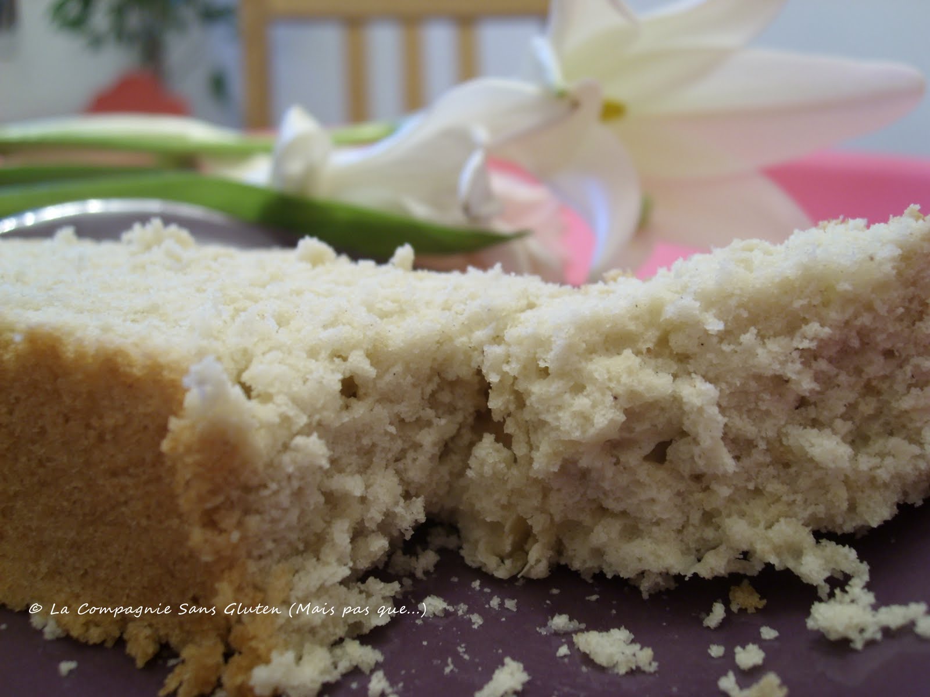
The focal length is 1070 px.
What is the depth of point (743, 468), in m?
0.184
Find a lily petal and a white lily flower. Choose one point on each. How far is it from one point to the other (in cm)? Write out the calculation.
Lily petal: at (413, 175), depth ≈ 27.4 cm
White lily flower: at (465, 176), depth ≈ 25.5 cm
Gap across the image ≈ 1.4 cm
Depth gap = 27.4 - 25.5 = 1.9 cm
Total distance = sqrt(gap across the image^2 + depth gap^2) = sqrt(1.4^2 + 1.9^2) = 2.4 cm
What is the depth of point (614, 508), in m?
0.185
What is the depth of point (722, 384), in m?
0.181
